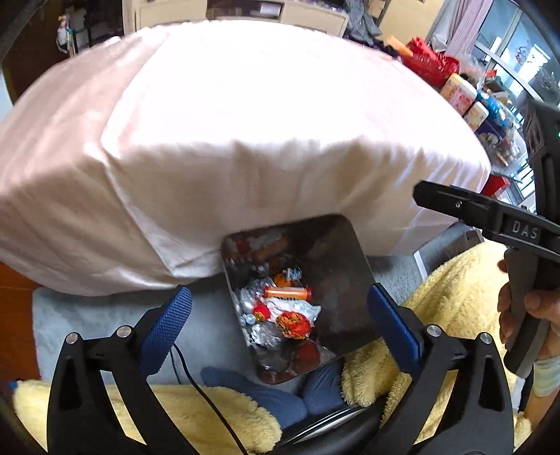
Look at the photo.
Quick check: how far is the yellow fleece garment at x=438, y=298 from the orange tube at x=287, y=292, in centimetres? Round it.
30 cm or so.
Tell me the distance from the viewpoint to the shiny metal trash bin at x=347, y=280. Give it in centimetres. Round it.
About 34 cm from the camera.
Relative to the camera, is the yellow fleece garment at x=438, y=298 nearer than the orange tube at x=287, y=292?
yep
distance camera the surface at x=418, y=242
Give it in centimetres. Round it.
I'd say 42 cm.
